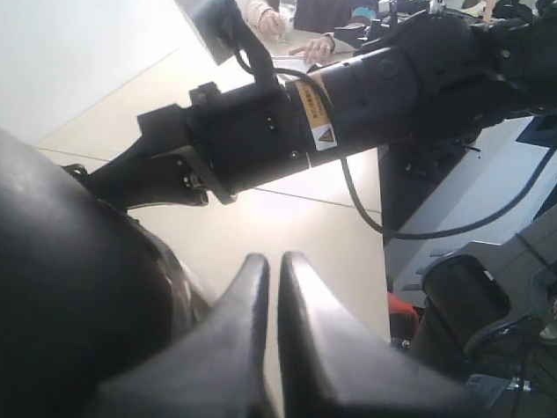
Which has the lower depth value, point column 69, row 118 or point column 500, row 262?

Point column 500, row 262

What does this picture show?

A black robot arm with a cable and a warning label reaches over a pale tabletop, with a person's hands in the background and dark, blurry gripper parts close to the camera.

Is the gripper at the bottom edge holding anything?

Nothing that can be seen.

Please report the distance between the lens and the point at column 464, row 297. Give it in centimeters. No need to be exact. Say it as you would aloud.

Forty centimetres

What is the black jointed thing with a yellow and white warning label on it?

It is a robot arm.

Tell me how far into the scene point column 209, row 181 sits, measured from the camera. Give it in centimeters. No need to be exact. Say it as you would aloud.

Twenty-six centimetres

At what distance from the camera does point column 288, row 353 appear? Give it in centimeters. No need to be exact. Say it as you would aloud.

Ten centimetres

